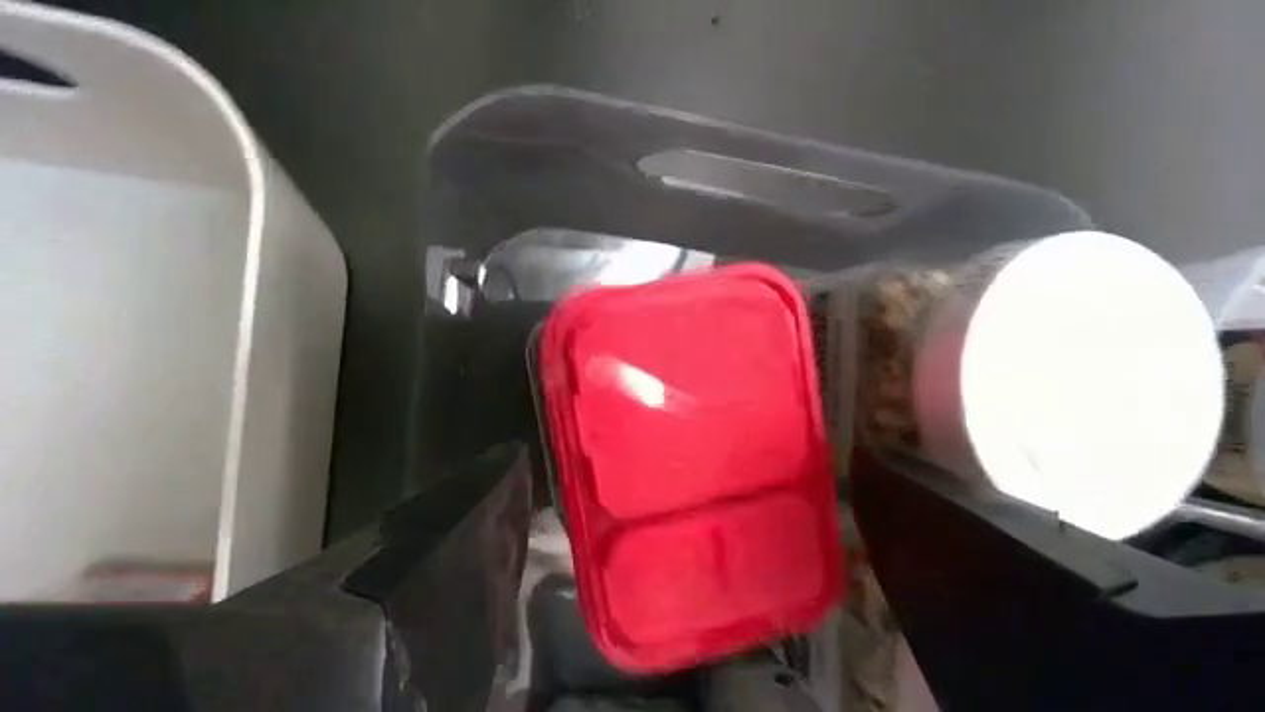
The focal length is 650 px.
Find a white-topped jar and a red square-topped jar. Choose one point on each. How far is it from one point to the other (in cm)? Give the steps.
White-topped jar: pixel (1078, 376), depth: about 9.4 cm
Red square-topped jar: pixel (688, 459), depth: about 10.3 cm
Gap across the image: about 5.8 cm
Depth gap = 10.3 - 9.4 = 0.9 cm
Distance = sqrt(gap across the image^2 + depth gap^2) = sqrt(5.8^2 + 0.9^2) = 5.9 cm
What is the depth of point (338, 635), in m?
0.05
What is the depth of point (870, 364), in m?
0.12
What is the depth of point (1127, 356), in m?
0.10
